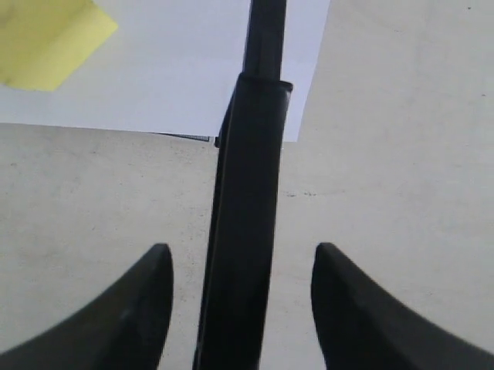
With the gripper as reference, the paper located at (49, 36) sits to the left.
In the gripper's forward direction, the gap from the tips to the paper located at (49, 36) measures 3.8 inches.
In the tool frame, the up-or-down offset from the tool line to the paper located at (49, 36) is 2.6 inches up.
